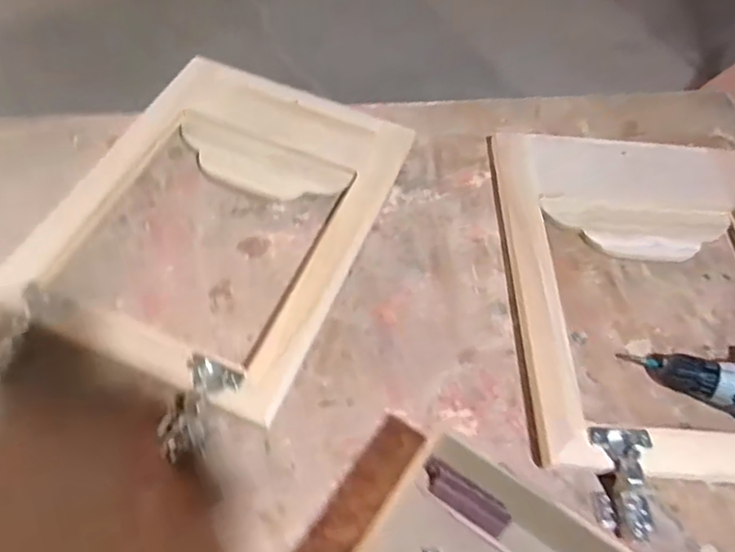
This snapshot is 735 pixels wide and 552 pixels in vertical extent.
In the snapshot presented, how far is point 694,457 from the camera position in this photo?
65.4cm

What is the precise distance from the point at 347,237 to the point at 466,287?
0.158 meters

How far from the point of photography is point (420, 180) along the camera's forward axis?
2.741ft

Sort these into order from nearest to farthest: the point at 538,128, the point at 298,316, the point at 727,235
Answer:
1. the point at 298,316
2. the point at 727,235
3. the point at 538,128

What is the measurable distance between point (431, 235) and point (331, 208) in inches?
5.29

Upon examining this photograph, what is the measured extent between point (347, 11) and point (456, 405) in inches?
82.24

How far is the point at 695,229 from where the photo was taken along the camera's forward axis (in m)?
0.828

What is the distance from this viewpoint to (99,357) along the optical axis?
0.605 meters

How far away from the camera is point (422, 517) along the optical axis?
1.871ft

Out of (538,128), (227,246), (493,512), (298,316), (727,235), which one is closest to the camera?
(493,512)

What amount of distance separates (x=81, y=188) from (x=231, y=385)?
1.132 feet

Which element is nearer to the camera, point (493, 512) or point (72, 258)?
point (493, 512)

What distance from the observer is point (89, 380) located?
58.9 centimetres

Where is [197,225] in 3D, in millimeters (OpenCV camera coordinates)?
(-214, -63, 737)

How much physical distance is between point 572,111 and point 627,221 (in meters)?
0.205

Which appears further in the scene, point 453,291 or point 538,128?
point 538,128

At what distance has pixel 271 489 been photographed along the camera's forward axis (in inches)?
22.58

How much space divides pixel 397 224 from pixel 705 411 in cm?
40.5

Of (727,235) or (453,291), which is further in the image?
(727,235)

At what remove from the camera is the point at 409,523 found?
1.848 ft

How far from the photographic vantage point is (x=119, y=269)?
68.5 centimetres

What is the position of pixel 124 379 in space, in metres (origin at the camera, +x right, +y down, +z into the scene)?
(-0.252, 0.107, 0.599)

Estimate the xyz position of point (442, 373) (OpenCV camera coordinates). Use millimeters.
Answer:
(82, 109, 676)
